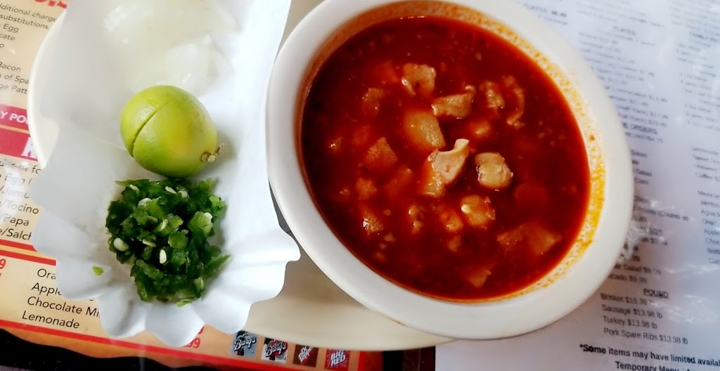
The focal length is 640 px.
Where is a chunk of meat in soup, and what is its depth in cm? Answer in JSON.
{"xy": [530, 238], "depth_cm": 25.9}
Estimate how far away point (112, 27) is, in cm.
27.0
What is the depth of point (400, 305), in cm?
22.4
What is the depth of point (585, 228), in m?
0.26
